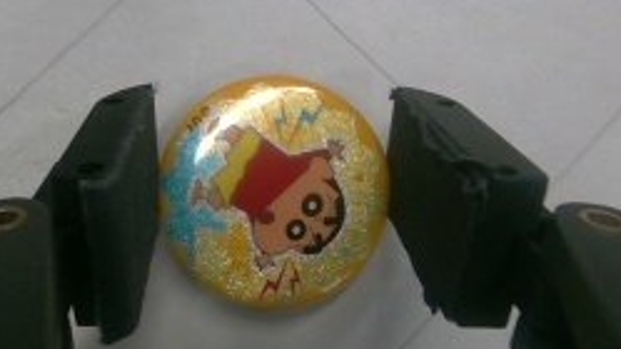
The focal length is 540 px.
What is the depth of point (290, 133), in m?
0.095
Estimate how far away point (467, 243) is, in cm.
8.0
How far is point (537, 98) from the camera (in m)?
0.115
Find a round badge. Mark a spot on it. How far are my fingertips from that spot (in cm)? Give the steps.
Where the fingertips would meet: pixel (261, 158), depth ≈ 10.8 cm
Round badge: pixel (275, 163), depth ≈ 9.5 cm
Forward = object depth - fingertip depth = 9.5 - 10.8 = -1.3 cm
Right of the fingertips ≈ 0.2 cm
Down from the fingertips ≈ 0.1 cm
Straight-line distance = √(forward² + right² + down²) = √((-1.3)² + 0.2² + 0.1²) = 1.3 cm
